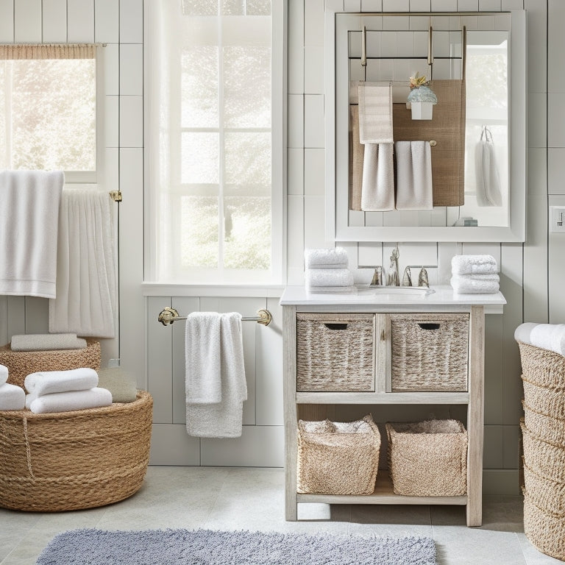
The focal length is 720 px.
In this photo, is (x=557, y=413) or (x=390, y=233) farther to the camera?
(x=390, y=233)

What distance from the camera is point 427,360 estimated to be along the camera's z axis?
8.23ft

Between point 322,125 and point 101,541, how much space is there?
69.9 inches

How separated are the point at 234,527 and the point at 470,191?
1.56m

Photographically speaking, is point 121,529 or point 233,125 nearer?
point 121,529

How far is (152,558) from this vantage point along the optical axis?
221 centimetres

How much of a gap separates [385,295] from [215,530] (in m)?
1.02

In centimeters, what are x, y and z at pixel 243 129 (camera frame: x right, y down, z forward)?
(-16, -65, 306)

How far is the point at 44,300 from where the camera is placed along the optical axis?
10.1 ft

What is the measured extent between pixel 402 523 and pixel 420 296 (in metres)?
0.81

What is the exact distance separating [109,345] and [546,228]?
1.88 meters

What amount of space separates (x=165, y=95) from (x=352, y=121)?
0.81 meters

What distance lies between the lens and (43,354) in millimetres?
2807

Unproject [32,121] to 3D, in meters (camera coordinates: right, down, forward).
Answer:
(-1.08, -0.69, 3.10)

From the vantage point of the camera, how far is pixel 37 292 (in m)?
2.88

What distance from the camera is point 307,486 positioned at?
2553 millimetres

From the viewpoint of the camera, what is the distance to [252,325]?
3.05 m

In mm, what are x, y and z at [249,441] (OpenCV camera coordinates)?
(-142, 675, 3072)

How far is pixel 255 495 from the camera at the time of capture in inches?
109

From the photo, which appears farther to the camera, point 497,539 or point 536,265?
point 536,265

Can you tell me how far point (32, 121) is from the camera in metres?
3.10
